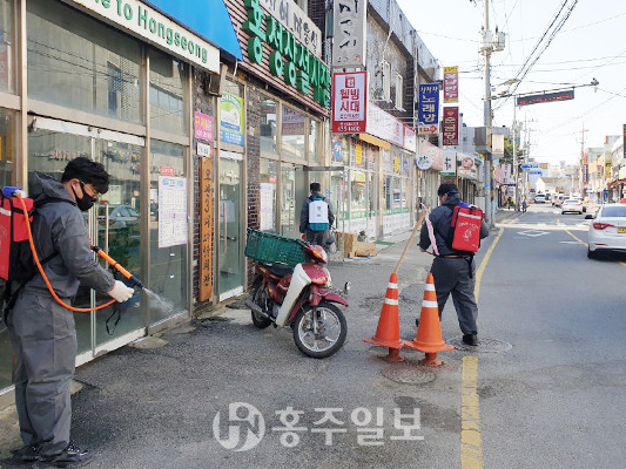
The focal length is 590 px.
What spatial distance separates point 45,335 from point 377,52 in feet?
60.3

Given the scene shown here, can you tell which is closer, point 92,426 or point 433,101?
point 92,426

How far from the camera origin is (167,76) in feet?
23.4

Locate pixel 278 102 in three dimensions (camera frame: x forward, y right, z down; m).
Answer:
(10.92, -0.64, -2.46)

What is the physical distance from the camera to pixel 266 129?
10.4m

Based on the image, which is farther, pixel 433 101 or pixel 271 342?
pixel 433 101

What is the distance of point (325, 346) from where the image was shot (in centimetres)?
601

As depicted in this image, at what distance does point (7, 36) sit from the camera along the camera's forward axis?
15.1ft

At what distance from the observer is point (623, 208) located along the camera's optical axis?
15447 millimetres

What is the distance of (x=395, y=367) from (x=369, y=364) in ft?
0.84

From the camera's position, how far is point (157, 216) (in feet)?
22.1

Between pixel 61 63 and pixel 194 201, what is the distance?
8.64ft

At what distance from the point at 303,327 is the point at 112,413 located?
219 cm

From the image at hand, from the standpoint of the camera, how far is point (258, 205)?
9.90m

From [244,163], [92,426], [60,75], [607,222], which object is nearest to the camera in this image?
[92,426]

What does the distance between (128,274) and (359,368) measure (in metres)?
2.70

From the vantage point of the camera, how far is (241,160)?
362 inches

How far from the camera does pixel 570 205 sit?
5047 centimetres

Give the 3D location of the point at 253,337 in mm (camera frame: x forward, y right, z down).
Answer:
(6795, -696, 1193)

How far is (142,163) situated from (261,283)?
1998 mm

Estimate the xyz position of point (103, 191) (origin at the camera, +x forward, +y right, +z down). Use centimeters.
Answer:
(384, -138, -28)

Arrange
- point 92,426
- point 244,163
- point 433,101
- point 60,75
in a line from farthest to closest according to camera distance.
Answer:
point 433,101 > point 244,163 > point 60,75 > point 92,426
